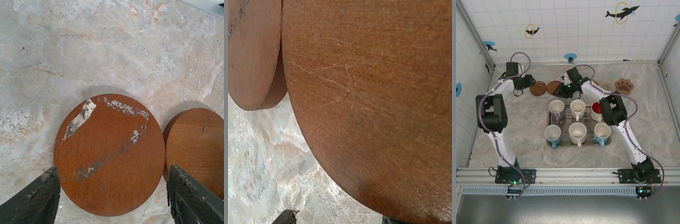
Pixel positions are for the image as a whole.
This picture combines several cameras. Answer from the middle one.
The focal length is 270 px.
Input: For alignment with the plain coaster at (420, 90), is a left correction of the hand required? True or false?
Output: False.
